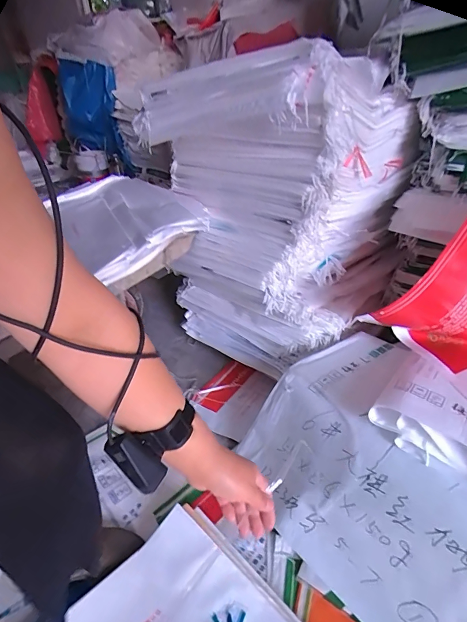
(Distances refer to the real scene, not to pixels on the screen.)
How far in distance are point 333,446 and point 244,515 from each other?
0.320 m

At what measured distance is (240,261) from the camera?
1046mm

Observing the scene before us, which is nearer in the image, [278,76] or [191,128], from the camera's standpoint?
[278,76]

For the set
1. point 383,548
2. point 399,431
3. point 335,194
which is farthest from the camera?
point 335,194

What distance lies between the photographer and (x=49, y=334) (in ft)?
1.090

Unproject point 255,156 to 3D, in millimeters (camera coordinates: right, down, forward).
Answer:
(56, -401, 977)

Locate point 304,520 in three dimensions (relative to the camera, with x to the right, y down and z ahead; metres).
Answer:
(0.145, 0.427, 0.763)

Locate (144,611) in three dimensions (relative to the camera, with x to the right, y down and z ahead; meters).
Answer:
(-0.159, 0.539, 0.673)

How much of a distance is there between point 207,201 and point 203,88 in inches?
11.57

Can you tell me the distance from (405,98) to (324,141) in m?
0.348

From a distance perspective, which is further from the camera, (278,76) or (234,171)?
(234,171)

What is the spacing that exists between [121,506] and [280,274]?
0.682 meters

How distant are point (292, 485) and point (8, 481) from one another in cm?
56.1

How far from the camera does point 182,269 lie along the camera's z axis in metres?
1.280

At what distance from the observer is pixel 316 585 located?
70.3cm

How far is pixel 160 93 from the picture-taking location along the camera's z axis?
3.282 feet

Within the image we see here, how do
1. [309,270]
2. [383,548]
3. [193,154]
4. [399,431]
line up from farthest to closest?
1. [193,154]
2. [309,270]
3. [399,431]
4. [383,548]

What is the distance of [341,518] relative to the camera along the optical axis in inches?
28.27

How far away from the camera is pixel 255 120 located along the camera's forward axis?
2.839ft

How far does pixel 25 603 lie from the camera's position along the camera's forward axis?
0.743m

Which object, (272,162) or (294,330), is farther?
(294,330)

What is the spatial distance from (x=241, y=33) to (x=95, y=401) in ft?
8.923

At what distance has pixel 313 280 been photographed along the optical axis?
1052mm
